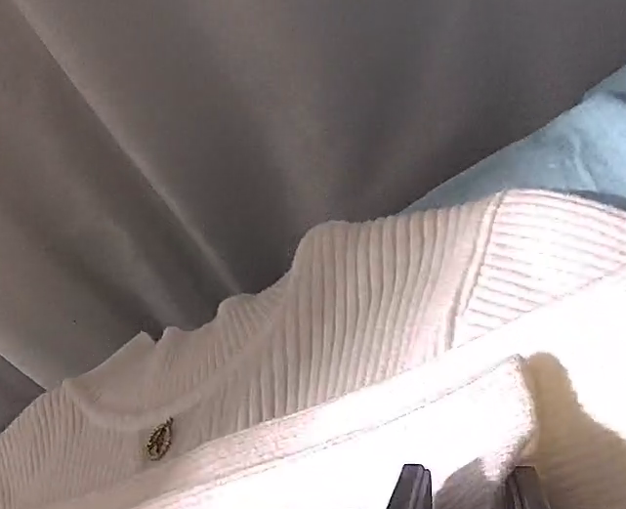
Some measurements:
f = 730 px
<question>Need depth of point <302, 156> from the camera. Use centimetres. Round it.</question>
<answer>40</answer>
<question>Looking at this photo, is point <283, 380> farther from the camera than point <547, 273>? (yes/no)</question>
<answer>yes</answer>
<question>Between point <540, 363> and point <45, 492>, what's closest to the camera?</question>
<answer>point <540, 363></answer>
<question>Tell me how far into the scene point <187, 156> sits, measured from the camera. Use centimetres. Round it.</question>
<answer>40</answer>
